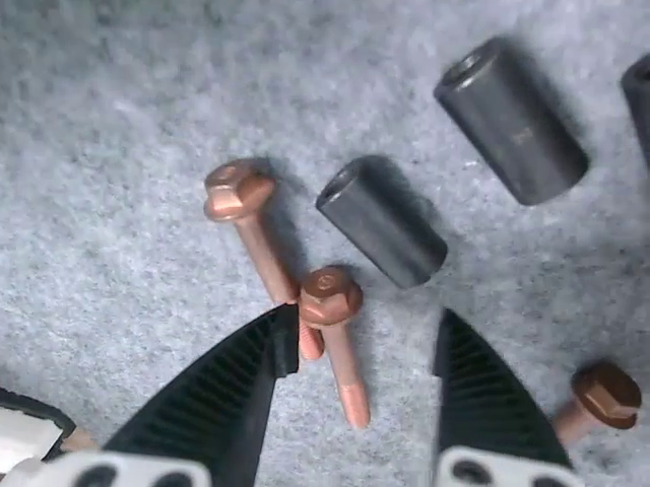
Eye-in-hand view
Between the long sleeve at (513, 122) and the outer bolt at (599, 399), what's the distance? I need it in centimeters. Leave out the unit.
9.5

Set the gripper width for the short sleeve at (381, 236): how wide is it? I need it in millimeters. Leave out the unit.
19

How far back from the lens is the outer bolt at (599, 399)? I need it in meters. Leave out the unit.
0.139

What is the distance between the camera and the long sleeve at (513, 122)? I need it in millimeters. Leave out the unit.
95

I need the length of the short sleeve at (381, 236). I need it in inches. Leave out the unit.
1.4

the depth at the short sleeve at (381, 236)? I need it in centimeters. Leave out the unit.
11.6

